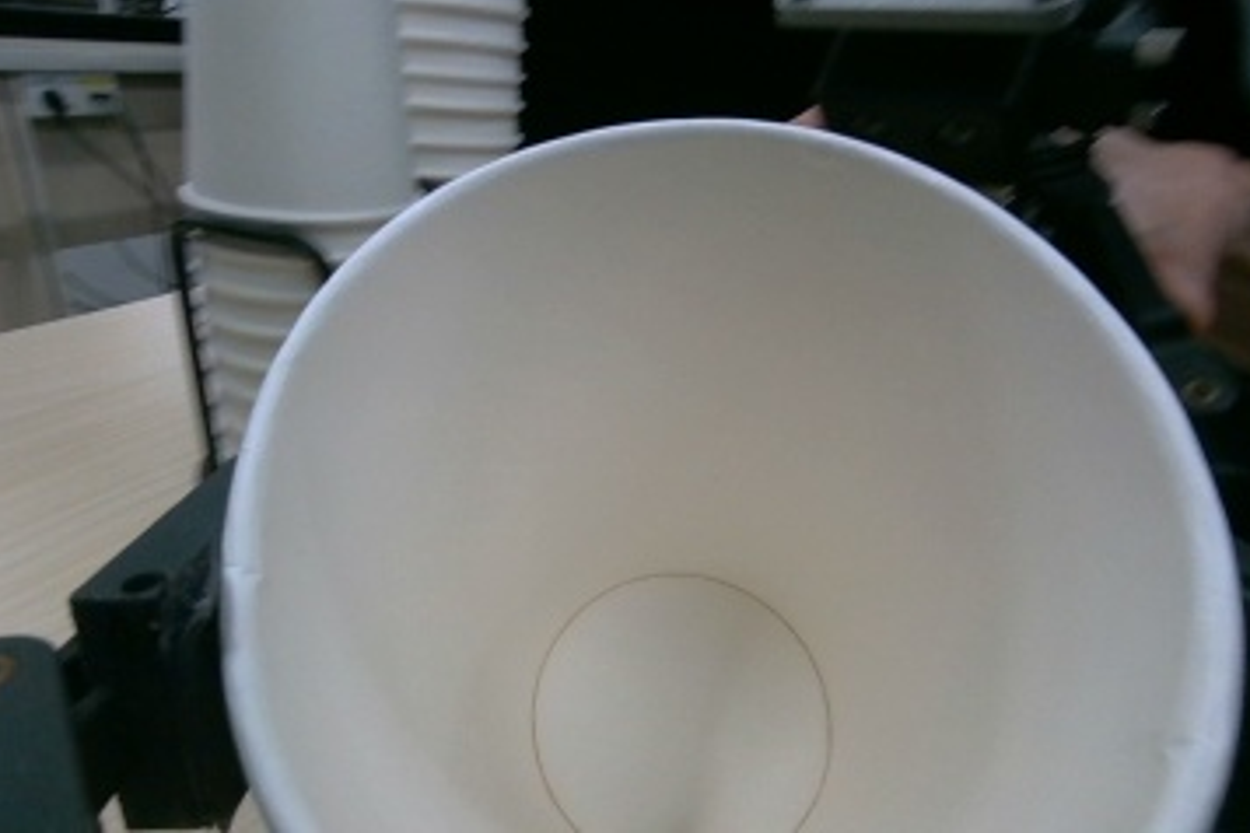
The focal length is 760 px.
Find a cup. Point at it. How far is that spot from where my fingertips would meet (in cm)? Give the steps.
Where the fingertips would meet: pixel (654, 464), depth ≈ 11.4 cm
Cup: pixel (688, 484), depth ≈ 12.0 cm
Forward = object depth - fingertip depth = 12.0 - 11.4 = 0.6 cm
Right of the fingertips ≈ 0.6 cm
Down from the fingertips ≈ 0.4 cm
Total distance = sqrt(forward^2 + right^2 + down^2) = sqrt(0.6^2 + 0.6^2 + 0.4^2) = 0.9 cm
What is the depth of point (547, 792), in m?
0.117
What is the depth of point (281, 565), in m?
0.069
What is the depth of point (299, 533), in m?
0.072
